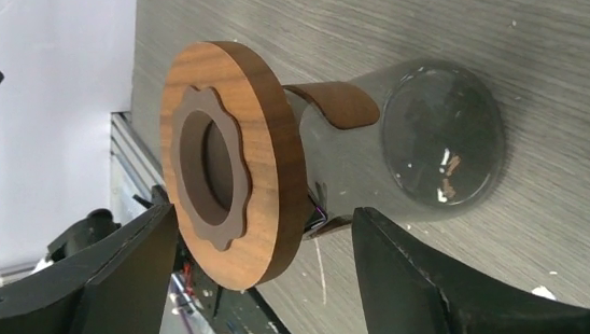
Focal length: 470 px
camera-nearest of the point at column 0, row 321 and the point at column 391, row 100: point at column 0, row 321
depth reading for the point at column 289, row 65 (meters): 0.369
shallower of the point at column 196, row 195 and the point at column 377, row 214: point at column 377, row 214
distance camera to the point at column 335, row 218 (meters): 0.179
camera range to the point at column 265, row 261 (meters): 0.160
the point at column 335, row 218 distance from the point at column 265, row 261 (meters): 0.035
